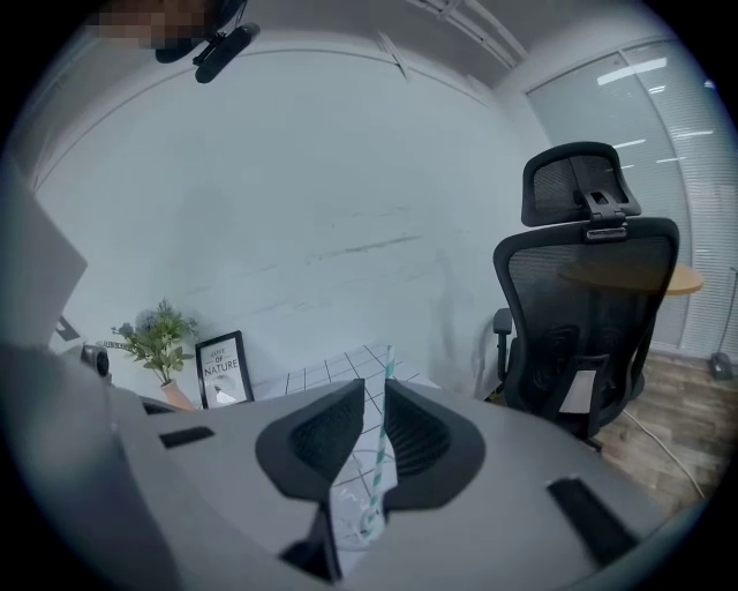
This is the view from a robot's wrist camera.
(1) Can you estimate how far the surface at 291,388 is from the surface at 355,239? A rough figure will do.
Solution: approximately 48 cm
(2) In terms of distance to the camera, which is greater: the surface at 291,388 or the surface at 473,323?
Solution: the surface at 473,323
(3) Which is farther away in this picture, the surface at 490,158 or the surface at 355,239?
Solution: the surface at 490,158
